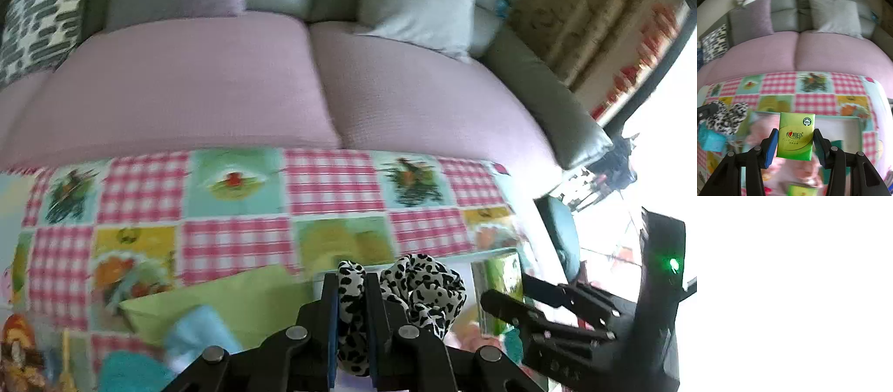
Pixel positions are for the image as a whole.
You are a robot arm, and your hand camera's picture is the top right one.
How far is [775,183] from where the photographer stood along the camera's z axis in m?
0.15

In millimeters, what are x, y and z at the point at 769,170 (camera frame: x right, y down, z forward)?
(-61, 170, 164)

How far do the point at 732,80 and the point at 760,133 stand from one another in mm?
343

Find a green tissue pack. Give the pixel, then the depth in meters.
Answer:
(796,135), 0.108 meters

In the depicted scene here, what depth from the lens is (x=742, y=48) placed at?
0.55 m

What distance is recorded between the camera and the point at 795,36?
61.2 cm

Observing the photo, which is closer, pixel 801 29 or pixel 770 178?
pixel 770 178

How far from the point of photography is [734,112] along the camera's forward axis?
10.6 centimetres

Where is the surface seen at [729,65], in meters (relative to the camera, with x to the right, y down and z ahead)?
(-0.428, -0.226, 0.470)

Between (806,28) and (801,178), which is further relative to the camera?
(806,28)

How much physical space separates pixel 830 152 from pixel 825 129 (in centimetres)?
15.3

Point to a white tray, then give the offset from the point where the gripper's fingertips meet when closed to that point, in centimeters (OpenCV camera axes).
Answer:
[838,126], offset (11.1, 2.3, 8.5)

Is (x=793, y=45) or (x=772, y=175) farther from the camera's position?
(x=793, y=45)

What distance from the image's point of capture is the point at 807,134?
0.11 meters

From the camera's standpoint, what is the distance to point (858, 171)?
42 millimetres

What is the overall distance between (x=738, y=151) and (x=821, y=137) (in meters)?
0.26

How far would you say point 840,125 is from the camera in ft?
0.69

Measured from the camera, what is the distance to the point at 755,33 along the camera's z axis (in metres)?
0.56

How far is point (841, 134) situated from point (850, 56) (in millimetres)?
372
